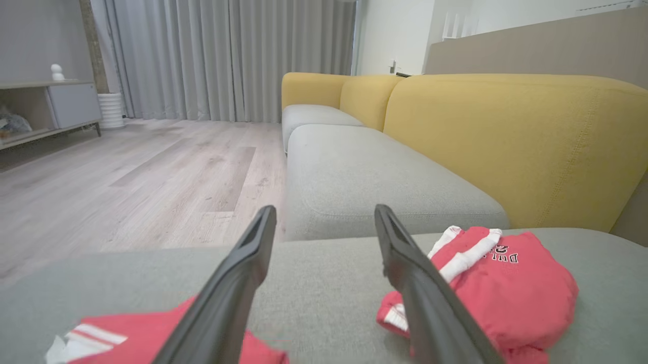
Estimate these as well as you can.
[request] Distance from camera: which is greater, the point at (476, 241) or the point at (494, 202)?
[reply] point at (494, 202)
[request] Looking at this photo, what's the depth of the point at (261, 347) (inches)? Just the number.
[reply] 7.0
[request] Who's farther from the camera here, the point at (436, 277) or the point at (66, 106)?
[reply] point at (66, 106)
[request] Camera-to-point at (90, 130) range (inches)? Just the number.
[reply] 93.2
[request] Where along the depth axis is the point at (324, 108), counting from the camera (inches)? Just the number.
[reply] 88.8
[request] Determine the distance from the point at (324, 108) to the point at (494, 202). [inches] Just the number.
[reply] 72.3
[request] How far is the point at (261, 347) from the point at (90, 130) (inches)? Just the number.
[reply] 127.9
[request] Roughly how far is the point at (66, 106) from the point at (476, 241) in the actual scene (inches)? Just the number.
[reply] 107.3
